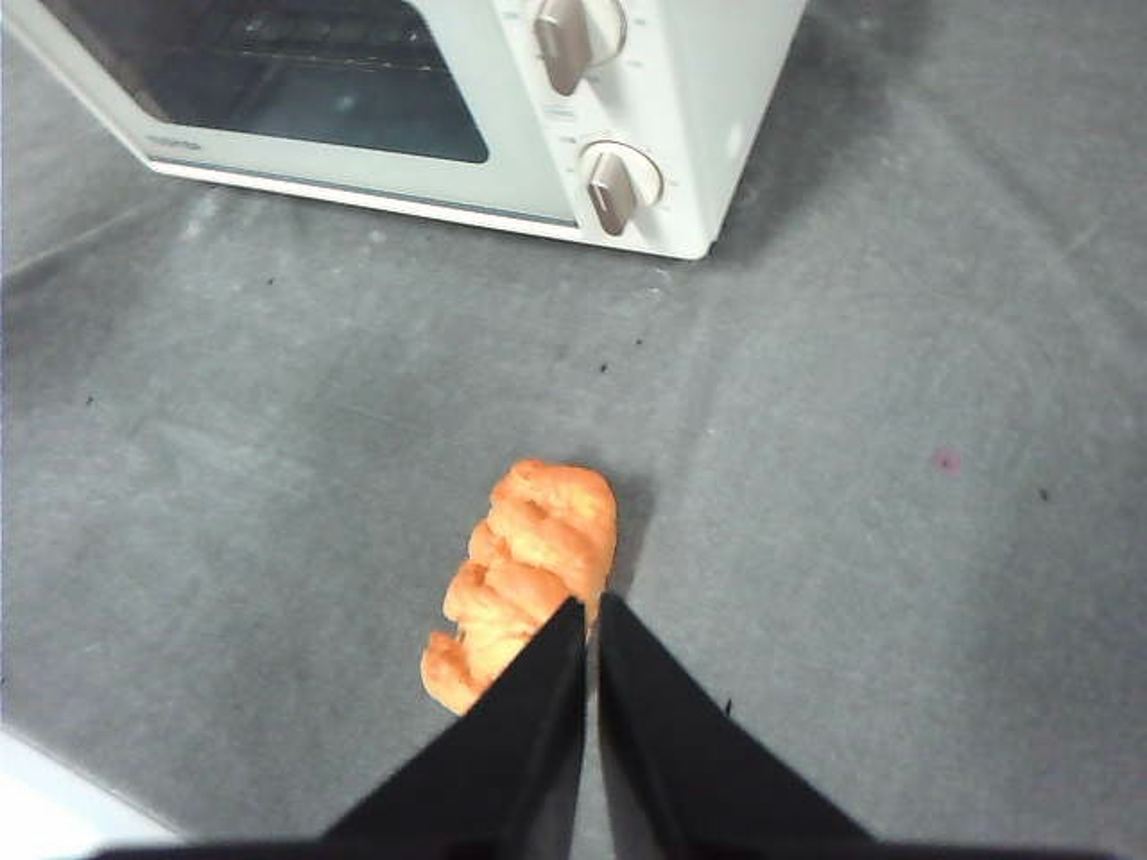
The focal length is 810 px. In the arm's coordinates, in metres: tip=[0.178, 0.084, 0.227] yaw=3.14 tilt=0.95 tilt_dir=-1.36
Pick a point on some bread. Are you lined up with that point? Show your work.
Bread: pixel (543, 541)
Spot straight below the gripper: (746, 799)
Error right in the picture ~ -0.066 m
Error up in the picture ~ 0.089 m
Picture right, in the arm's axes = (cos(yaw), sin(yaw)) = (cos(3.14), sin(3.14)) = (-1.000, 0.002)
Picture up, in the arm's axes = (-sin(yaw), cos(yaw)) = (-0.002, -1.000)
Move = error right * picture right + error up * picture up = -0.066 * (-1.000, 0.002) + 0.089 * (-0.002, -1.000) = (0.066, -0.089) m
New position = tip + move = (0.178, 0.084) + (0.066, -0.089) = (0.244, -0.005) m
Length of the move = sqrt(0.066**2 + (-0.089)**2) = 0.111 m
Lined up (within 0.02 m)? 0.111 >= 0.02, so no
